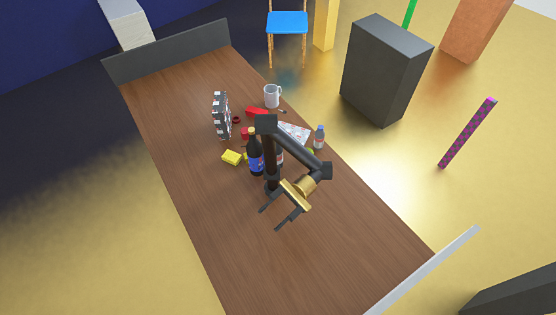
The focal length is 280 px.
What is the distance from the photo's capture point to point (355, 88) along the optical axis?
2756mm

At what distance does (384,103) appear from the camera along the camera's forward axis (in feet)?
8.239

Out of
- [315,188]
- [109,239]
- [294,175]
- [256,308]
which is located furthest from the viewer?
[109,239]

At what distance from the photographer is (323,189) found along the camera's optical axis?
4.374 ft

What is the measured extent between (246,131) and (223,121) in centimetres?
13.8

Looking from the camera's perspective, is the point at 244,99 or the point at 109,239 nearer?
the point at 244,99

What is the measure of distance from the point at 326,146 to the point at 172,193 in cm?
80.3

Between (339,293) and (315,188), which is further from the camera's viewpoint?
(339,293)

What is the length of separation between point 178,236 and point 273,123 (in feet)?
5.349

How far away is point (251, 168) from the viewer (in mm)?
1345

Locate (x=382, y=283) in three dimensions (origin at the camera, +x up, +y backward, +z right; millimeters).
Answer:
(-483, -1085, 400)

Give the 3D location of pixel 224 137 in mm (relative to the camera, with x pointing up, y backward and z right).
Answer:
(107, -1516, -286)

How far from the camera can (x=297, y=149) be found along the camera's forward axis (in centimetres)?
92.6

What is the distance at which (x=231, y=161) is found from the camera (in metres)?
1.411

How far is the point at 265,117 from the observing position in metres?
0.877

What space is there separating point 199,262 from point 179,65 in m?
1.378

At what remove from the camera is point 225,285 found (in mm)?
1098
